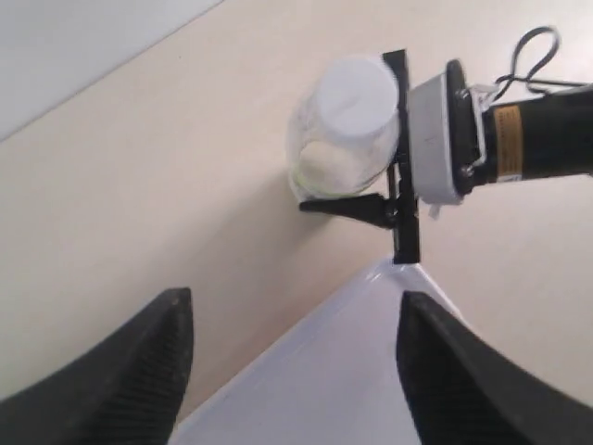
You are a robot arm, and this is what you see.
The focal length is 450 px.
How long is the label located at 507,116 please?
0.049 m

